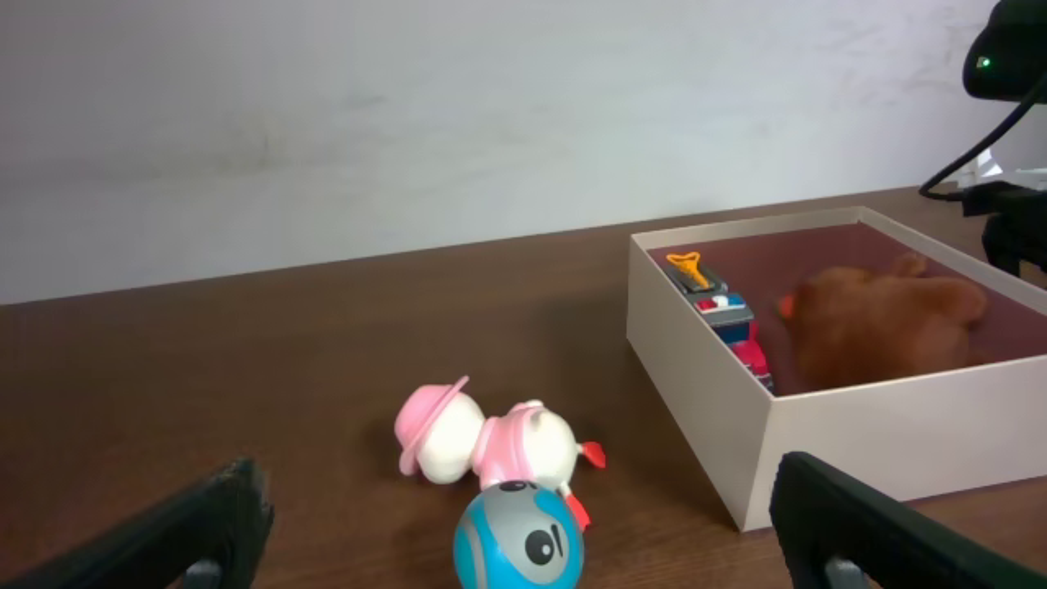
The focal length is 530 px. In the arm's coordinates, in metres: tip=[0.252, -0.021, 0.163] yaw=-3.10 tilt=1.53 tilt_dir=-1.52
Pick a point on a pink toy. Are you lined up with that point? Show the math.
Pink toy: pixel (517, 447)
Where the gripper would land if lowered vertically: below the image
Offset right in the image: about -0.012 m
Offset up in the image: about 0.143 m
Image right, in the arm's axes = (cos(yaw), sin(yaw)) = (cos(-3.10), sin(-3.10)) = (-0.999, -0.042)
Image up, in the arm's axes = (-sin(yaw), cos(yaw)) = (0.042, -0.999)
Move = offset right * image right + offset up * image up = -0.012 * (-0.999, -0.042) + 0.143 * (0.042, -0.999) = (0.018, -0.142) m
New position = tip + move = (0.252, -0.021) + (0.018, -0.142) = (0.270, -0.163) m
Distance to move = sqrt(0.018^2 + (-0.142)^2) = 0.143 m
Lined up (within 0.02 m)? 0.143 >= 0.02, so no
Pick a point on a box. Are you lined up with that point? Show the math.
Box: pixel (933, 434)
Where the gripper would land if lowered vertically: below the image
Offset right in the image: about 0.191 m
Offset up in the image: about 0.126 m
Image right, in the arm's axes = (cos(yaw), sin(yaw)) = (cos(-3.10), sin(-3.10)) = (-0.999, -0.042)
Image up, in the arm's axes = (-sin(yaw), cos(yaw)) = (0.042, -0.999)
Move = offset right * image right + offset up * image up = 0.191 * (-0.999, -0.042) + 0.126 * (0.042, -0.999) = (-0.186, -0.134) m
New position = tip + move = (0.252, -0.021) + (-0.186, -0.134) = (0.066, -0.155) m
Distance to move = sqrt((-0.186)^2 + (-0.134)^2) = 0.229 m
Lined up (within 0.02 m)? 0.229 >= 0.02, so no
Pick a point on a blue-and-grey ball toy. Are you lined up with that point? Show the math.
Blue-and-grey ball toy: pixel (517, 534)
Where the gripper would land if lowered vertically: below the image
Offset right in the image: about -0.010 m
Offset up in the image: about 0.077 m
Image right, in the arm's axes = (cos(yaw), sin(yaw)) = (cos(-3.10), sin(-3.10)) = (-0.999, -0.042)
Image up, in the arm's axes = (-sin(yaw), cos(yaw)) = (0.042, -0.999)
Move = offset right * image right + offset up * image up = -0.010 * (-0.999, -0.042) + 0.077 * (0.042, -0.999) = (0.013, -0.077) m
New position = tip + move = (0.252, -0.021) + (0.013, -0.077) = (0.265, -0.098) m
Distance to move = sqrt(0.013^2 + (-0.077)^2) = 0.078 m
Lined up (within 0.02 m)? 0.078 >= 0.02, so no
